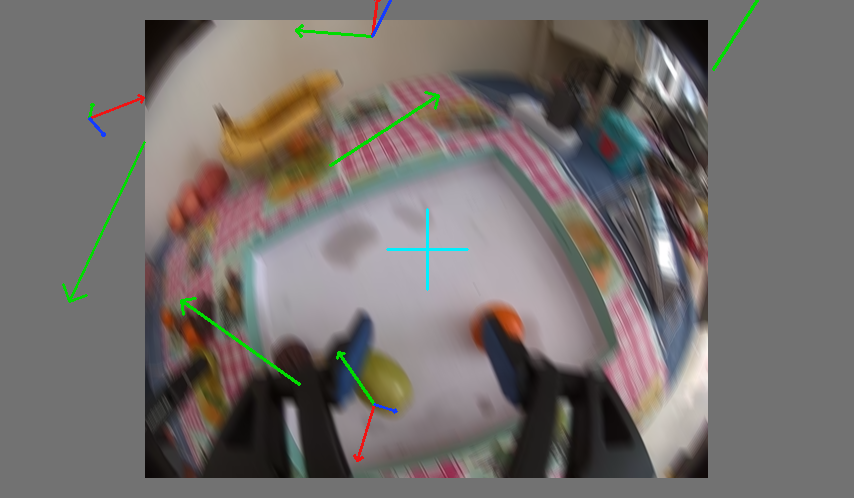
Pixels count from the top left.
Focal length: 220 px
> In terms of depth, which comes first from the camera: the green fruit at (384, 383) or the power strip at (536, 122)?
The green fruit
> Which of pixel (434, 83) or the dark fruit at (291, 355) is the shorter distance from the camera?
The dark fruit at (291, 355)
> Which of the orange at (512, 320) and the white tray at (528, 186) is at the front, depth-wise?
The orange
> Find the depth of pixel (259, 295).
About 17.4 cm
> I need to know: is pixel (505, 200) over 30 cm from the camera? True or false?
False
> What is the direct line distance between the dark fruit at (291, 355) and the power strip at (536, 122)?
About 40.0 cm
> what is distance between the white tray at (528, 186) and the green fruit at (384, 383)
About 20.3 cm
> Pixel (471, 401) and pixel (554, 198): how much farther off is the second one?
About 6.8 cm
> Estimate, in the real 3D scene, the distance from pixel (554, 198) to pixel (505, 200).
About 6.6 cm
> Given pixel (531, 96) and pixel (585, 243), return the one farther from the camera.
Pixel (531, 96)
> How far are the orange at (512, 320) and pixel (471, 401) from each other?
About 7.3 cm
